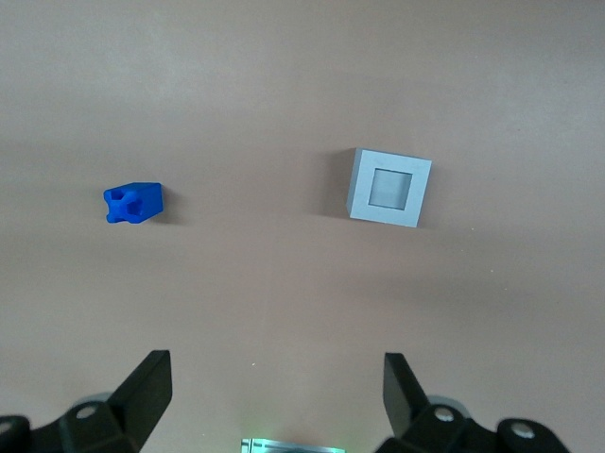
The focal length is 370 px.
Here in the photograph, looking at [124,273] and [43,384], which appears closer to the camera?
[124,273]

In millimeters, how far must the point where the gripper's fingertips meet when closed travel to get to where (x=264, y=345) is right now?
505

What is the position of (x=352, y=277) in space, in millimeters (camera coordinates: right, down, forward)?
(74, 83, 595)

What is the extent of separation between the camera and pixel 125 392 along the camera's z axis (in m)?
0.11

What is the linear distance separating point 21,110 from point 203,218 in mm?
309

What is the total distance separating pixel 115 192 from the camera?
0.49m

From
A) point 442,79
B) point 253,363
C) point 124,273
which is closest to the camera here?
point 442,79

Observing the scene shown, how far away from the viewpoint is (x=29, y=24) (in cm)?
50.6

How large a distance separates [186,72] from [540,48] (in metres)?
0.50

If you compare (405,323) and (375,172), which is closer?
(375,172)

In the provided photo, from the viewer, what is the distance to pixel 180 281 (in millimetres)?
604

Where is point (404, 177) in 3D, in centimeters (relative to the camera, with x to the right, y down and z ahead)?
(12.7, -6.4, 47.6)

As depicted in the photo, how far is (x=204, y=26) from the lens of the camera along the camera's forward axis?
50.2cm

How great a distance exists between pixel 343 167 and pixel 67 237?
1.504ft

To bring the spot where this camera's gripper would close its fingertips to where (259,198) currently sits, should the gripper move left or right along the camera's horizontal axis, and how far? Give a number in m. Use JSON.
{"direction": "left", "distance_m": 0.063}

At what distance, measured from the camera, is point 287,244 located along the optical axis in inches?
22.91

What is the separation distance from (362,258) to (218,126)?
29.9 cm

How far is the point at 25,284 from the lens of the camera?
61.0 centimetres

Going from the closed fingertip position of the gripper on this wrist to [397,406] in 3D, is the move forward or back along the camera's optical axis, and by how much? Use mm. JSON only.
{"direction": "back", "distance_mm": 33}

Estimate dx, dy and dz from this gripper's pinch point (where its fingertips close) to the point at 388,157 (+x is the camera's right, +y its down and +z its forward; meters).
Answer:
(0.113, -0.142, 0.309)

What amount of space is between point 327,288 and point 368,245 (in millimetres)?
97

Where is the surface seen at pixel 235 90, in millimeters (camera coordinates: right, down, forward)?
(-102, -198, 523)

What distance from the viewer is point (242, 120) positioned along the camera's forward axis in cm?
53.4

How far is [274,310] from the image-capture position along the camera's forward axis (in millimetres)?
614

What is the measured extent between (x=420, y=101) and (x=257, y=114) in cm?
23.5

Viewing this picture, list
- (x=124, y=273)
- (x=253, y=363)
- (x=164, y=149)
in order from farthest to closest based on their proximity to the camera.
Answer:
(x=253, y=363)
(x=124, y=273)
(x=164, y=149)

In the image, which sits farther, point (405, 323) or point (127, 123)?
point (405, 323)
